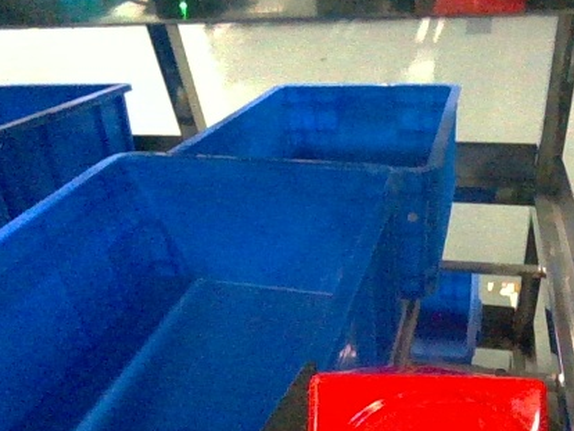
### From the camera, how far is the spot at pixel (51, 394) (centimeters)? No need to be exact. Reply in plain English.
Roughly 55 centimeters from the viewpoint.

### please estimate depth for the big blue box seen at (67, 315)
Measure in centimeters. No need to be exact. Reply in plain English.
I'd estimate 57 centimeters.

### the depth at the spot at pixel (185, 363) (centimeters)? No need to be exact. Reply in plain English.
It's about 56 centimeters away.

